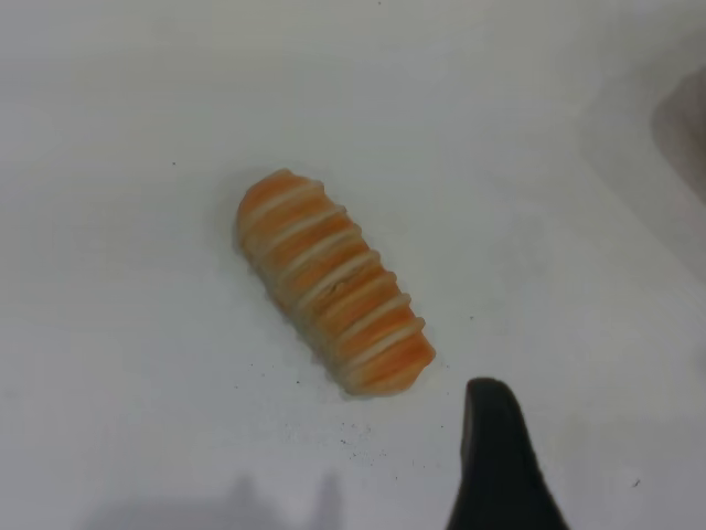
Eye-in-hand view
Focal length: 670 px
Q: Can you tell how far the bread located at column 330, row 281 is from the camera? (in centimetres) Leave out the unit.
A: 30.6
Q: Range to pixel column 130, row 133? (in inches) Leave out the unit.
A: 13.8
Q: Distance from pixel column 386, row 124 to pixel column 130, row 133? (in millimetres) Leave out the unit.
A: 140
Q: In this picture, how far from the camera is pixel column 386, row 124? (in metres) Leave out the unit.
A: 0.390
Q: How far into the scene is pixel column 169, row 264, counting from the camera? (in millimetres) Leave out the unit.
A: 333
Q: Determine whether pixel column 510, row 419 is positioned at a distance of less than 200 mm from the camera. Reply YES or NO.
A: YES
